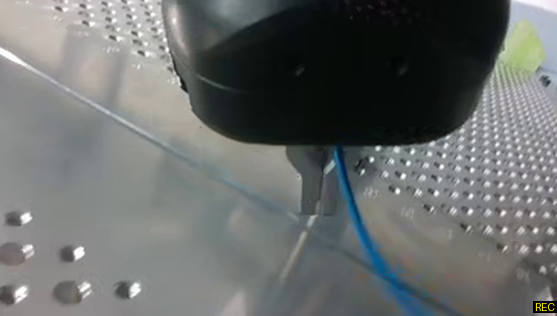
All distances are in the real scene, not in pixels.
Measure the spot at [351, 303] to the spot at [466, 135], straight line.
About 24.5cm
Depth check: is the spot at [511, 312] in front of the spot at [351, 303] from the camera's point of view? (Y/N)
N
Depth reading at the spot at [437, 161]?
About 29.3cm
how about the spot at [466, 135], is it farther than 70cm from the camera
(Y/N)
N
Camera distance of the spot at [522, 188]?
About 30.6cm
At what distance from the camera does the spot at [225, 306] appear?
About 13.6cm
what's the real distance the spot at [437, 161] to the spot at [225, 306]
About 19.9cm
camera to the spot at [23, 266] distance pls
About 12.4cm
